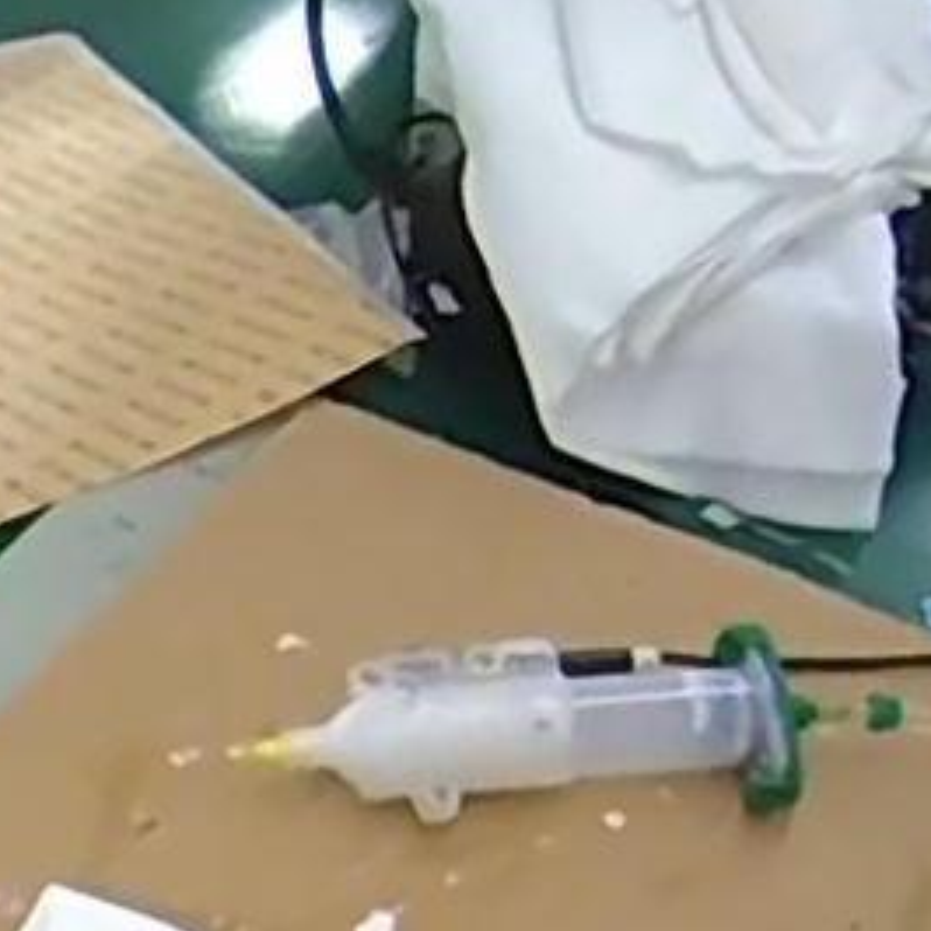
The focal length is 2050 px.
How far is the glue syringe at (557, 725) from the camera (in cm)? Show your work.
Edge pixels: (230, 751), (804, 733)
Actual size ~ 15.0 cm
Size in the image = sqrt((804 - 230)**2 + (751 - 733)**2) = 574 px
Depth = focal length * actual size / size in the image = 2050 * 15.0 / 574 = 53.6 cm
